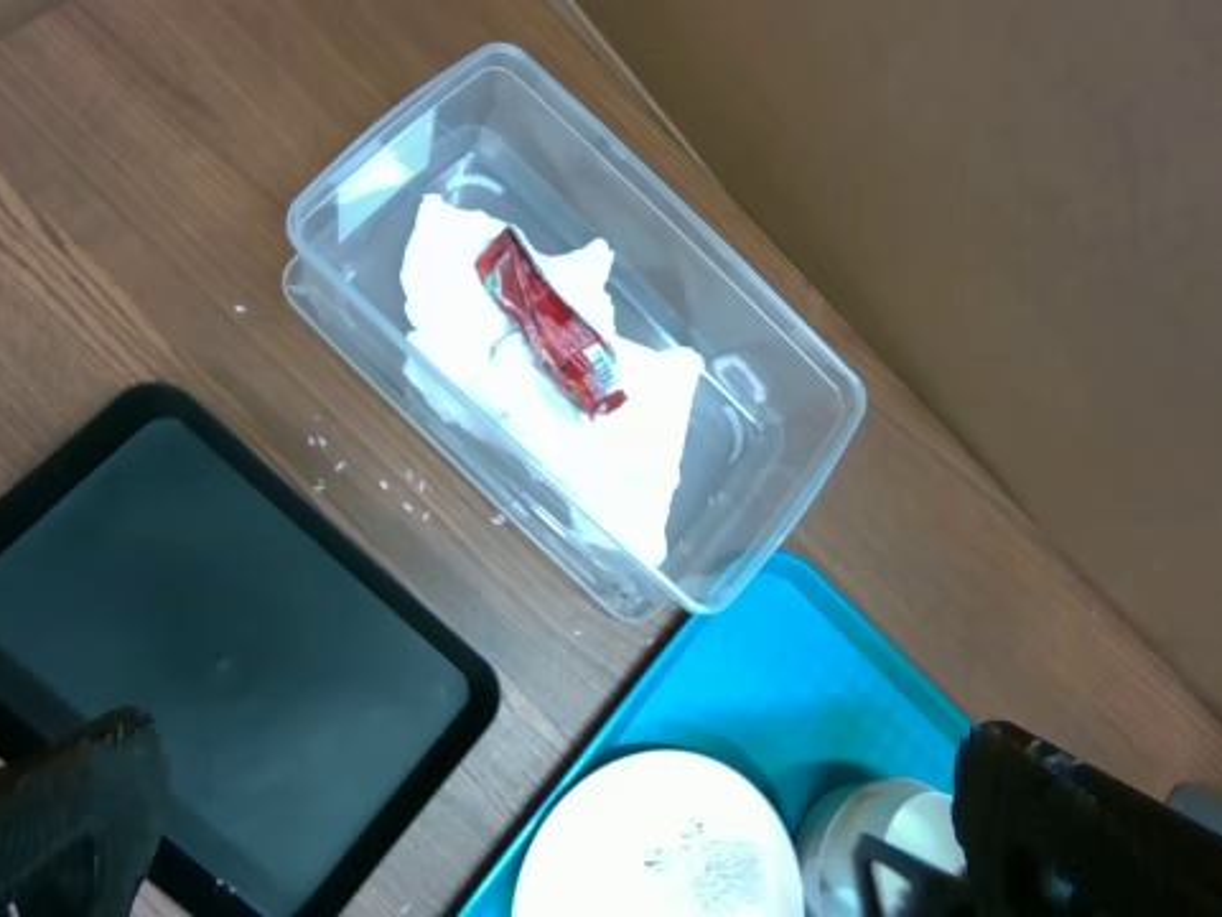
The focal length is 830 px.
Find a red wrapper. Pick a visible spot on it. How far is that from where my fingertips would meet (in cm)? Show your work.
Where the fingertips would meet: at (558, 753), depth ≈ 9.5 cm
Red wrapper: at (571, 347), depth ≈ 53.0 cm
Ahead = object depth − fingertip depth = 53.0 − 9.5 = 43.5 cm
Right of the fingertips ≈ 0.4 cm
Down from the fingertips ≈ -10.6 cm
Straight-line distance = √(ahead² + right² + down²) = √(43.5² + 0.4² + (-10.6)²) = 44.8 cm
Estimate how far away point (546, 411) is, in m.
0.54
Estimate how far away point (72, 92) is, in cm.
50.1
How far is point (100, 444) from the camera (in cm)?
46.3
